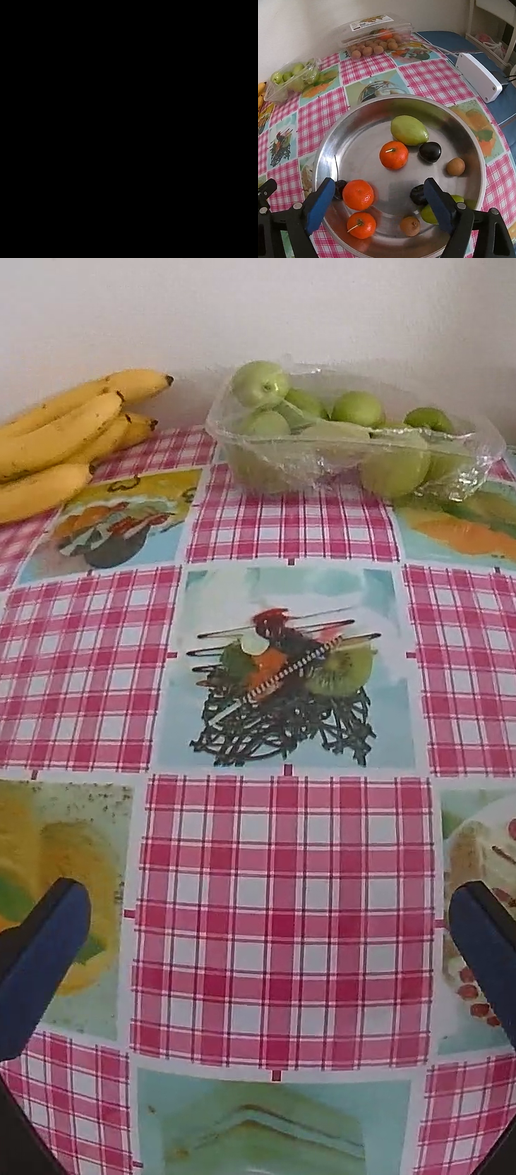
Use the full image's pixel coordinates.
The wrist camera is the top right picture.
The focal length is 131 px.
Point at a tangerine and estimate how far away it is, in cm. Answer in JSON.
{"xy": [358, 197], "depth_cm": 14.3}
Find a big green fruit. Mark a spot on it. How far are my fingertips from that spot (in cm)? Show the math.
Where the fingertips would meet: at (379, 180), depth ≈ 12.9 cm
Big green fruit: at (408, 130), depth ≈ 16.0 cm
Forward = object depth - fingertip depth = 16.0 - 12.9 = 3.1 cm
Right of the fingertips ≈ 3.7 cm
Down from the fingertips ≈ -5.4 cm
Straight-line distance = sqrt(forward^2 + right^2 + down^2) = sqrt(3.1^2 + 3.7^2 + (-5.4)^2) = 7.2 cm
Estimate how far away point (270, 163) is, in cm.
22.8
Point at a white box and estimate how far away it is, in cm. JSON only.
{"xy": [479, 77], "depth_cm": 17.1}
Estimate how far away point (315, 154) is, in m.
0.210
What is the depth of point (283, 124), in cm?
25.6
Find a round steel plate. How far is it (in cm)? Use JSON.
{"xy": [442, 122], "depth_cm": 17.0}
